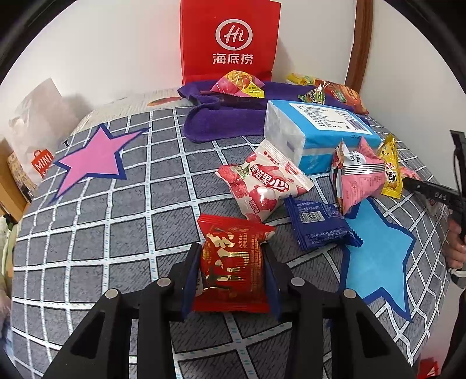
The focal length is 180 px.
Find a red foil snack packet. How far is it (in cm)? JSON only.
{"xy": [230, 279], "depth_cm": 9.1}
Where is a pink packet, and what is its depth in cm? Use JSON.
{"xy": [356, 173], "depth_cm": 13.9}
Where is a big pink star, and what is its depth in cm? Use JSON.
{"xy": [99, 159], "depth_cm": 19.7}
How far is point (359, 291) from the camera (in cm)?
10.1
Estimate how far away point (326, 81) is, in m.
0.370
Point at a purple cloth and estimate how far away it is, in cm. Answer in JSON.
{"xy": [222, 116], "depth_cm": 20.6}
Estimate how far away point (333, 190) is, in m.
0.177
